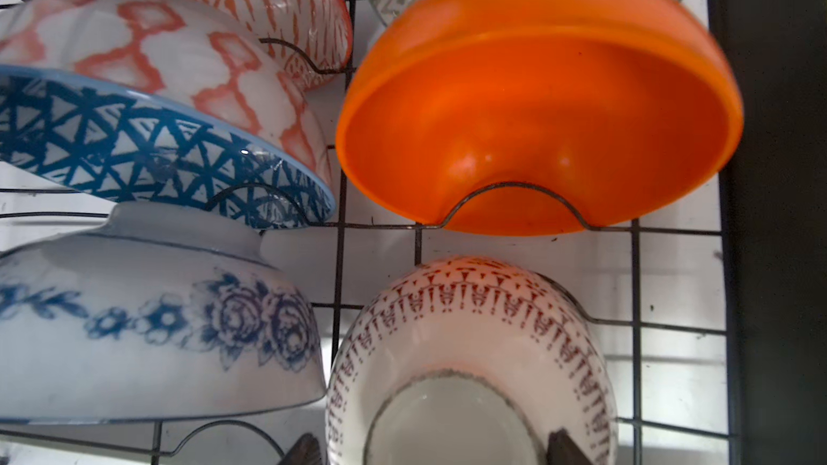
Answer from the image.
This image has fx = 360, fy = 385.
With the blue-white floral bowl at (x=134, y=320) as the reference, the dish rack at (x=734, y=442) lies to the right in the picture.
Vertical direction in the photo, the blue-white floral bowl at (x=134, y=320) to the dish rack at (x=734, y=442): down.
